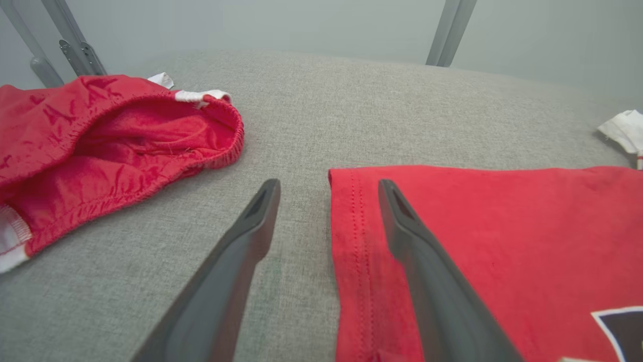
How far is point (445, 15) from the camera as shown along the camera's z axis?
562 mm

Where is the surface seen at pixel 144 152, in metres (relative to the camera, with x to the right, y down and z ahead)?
(-0.137, -0.015, 0.185)

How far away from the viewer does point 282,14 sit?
59.1 centimetres

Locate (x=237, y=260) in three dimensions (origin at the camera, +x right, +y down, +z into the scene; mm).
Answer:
(-25, 26, 71)

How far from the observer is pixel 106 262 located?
0.135 m

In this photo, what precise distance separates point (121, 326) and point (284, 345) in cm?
8.3

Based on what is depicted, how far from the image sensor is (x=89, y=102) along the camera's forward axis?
0.552ft

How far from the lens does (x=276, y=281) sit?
5.24 inches

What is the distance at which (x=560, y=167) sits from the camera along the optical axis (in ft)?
0.640

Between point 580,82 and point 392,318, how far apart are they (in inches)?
35.26

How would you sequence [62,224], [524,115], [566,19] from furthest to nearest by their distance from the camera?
[566,19]
[524,115]
[62,224]

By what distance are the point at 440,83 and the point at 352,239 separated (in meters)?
0.254

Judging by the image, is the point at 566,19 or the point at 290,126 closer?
the point at 290,126

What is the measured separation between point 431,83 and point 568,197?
0.186 meters

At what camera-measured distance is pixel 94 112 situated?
163 millimetres

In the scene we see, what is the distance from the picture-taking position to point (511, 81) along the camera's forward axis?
0.323 m

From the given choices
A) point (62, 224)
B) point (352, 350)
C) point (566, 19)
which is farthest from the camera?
point (566, 19)

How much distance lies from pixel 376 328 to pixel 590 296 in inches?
4.64

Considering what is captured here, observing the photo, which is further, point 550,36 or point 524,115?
point 550,36

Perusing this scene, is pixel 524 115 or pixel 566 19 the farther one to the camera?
pixel 566 19

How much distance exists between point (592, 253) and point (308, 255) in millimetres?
167

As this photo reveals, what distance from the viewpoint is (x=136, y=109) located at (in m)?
0.175

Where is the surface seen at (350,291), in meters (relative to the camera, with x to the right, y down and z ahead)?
(0.015, 0.062, 0.125)
